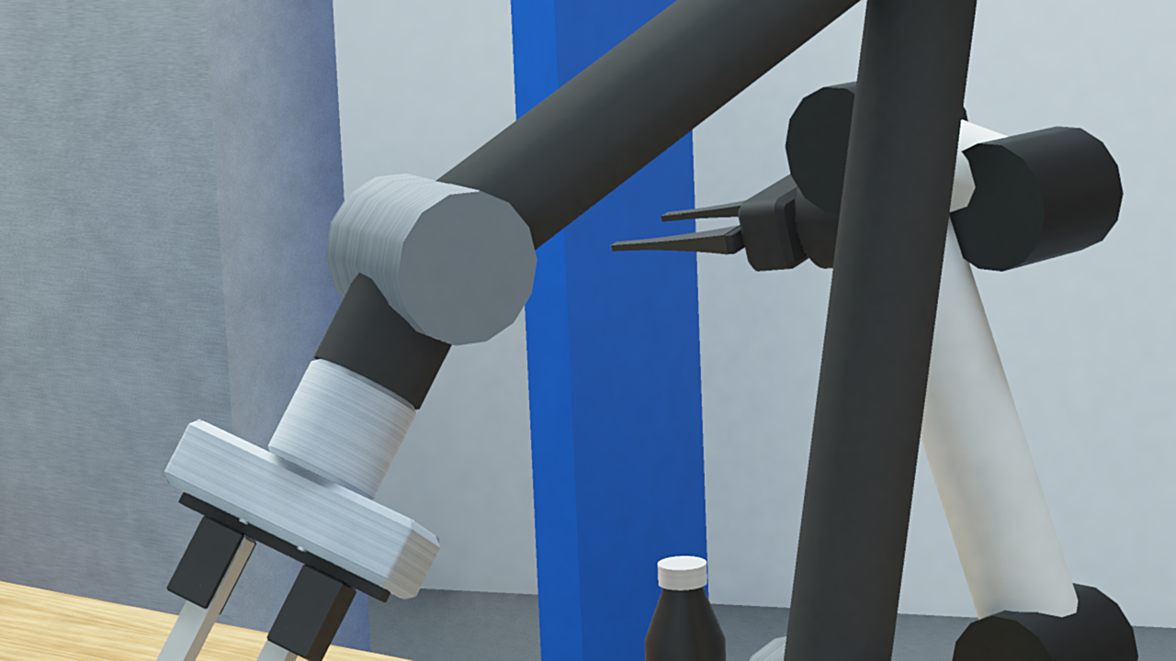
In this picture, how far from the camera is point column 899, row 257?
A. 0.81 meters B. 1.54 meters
B.

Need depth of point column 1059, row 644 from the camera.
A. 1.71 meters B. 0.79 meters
A.

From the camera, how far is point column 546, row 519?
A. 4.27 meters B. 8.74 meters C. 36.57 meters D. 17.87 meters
A.

